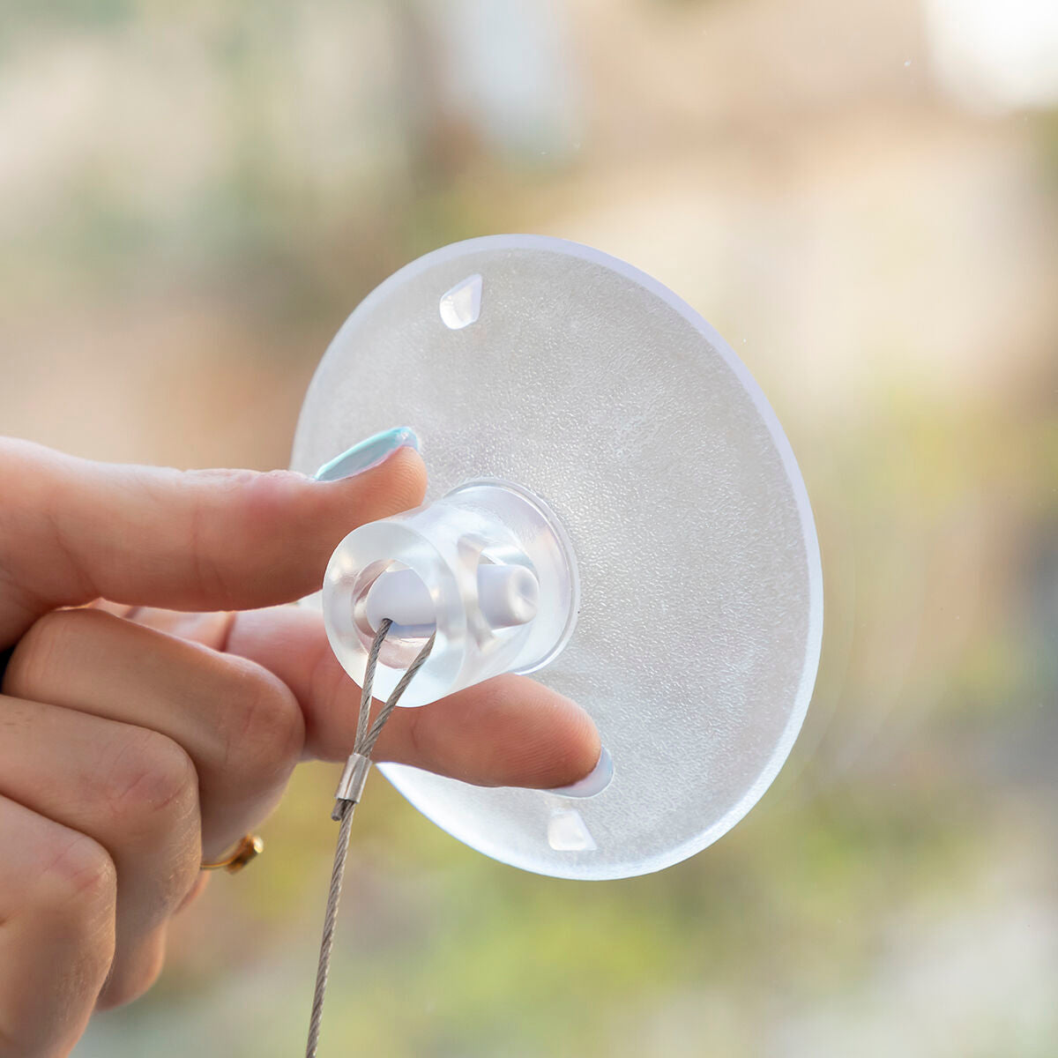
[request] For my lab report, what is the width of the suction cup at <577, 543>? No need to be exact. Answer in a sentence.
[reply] It measures about 3in.
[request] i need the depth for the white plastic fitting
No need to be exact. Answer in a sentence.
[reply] The depth is 7in.
